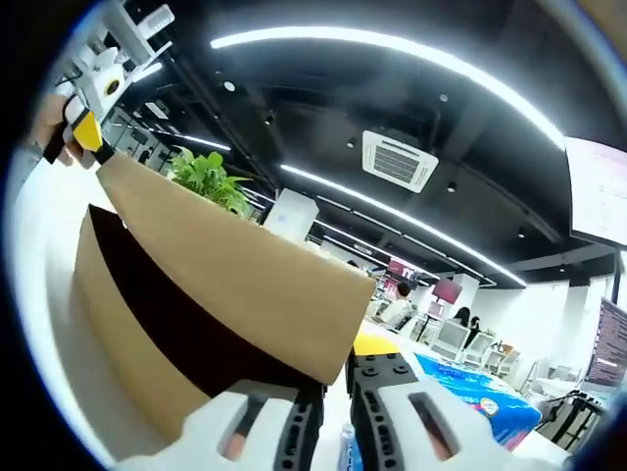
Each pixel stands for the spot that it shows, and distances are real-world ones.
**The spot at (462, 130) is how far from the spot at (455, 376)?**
2316 millimetres

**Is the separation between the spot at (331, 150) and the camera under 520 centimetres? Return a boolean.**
true

